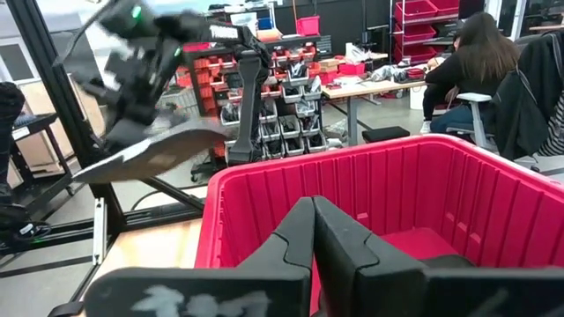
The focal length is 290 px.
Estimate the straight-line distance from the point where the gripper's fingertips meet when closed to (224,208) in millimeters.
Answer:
334

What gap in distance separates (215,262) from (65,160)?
348.9cm

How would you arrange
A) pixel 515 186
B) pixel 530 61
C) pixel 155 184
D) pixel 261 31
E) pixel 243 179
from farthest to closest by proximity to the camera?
pixel 261 31, pixel 530 61, pixel 155 184, pixel 243 179, pixel 515 186

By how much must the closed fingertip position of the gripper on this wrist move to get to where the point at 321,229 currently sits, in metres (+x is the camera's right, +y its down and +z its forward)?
(0.001, 0.002, -0.025)

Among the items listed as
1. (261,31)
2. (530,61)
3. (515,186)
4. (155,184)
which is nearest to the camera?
(515,186)

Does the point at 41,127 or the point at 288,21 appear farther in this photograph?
the point at 288,21

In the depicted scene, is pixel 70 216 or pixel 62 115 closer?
pixel 62 115

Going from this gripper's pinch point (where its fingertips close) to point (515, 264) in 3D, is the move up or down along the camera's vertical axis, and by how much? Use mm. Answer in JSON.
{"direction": "down", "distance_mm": 126}

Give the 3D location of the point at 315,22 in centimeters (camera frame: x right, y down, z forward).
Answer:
(25.0, -105.5, 216.8)

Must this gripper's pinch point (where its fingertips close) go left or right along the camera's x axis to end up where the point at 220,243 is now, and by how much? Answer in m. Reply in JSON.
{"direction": "left", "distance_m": 0.083}

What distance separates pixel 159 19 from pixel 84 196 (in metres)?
3.018

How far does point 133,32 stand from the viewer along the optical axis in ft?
1.392

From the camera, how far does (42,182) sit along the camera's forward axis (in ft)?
9.182

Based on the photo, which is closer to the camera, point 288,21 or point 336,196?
point 336,196

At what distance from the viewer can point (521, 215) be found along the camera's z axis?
0.373 metres

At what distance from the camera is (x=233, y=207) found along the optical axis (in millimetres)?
482

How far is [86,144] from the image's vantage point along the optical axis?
626 mm

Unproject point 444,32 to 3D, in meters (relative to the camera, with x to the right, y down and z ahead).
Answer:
(2.614, -2.080, 4.574)

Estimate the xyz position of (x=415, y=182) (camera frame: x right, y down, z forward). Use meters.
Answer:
(0.252, 0.043, 0.542)

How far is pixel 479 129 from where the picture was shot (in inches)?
74.09

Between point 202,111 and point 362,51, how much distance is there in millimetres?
1691

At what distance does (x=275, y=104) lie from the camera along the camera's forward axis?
234.6 centimetres

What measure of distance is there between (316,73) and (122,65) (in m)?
2.047

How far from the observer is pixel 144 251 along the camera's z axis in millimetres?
646

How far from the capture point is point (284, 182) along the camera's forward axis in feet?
1.666

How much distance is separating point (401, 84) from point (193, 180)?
6.896 ft

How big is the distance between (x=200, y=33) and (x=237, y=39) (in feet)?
0.423
